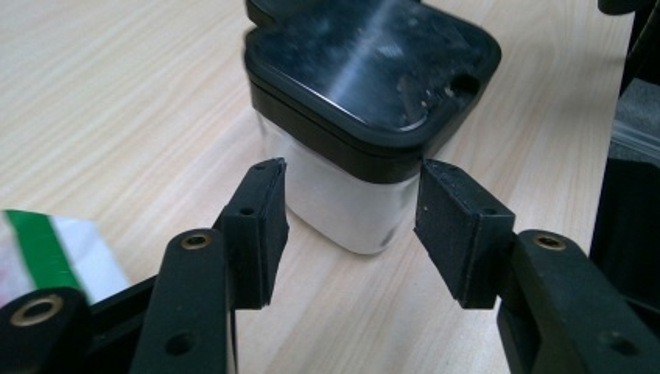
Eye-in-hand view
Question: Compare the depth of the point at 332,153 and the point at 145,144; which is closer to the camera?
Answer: The point at 332,153.

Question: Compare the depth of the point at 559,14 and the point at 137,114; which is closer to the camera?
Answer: The point at 137,114.

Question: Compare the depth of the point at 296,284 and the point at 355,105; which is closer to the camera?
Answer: The point at 355,105.

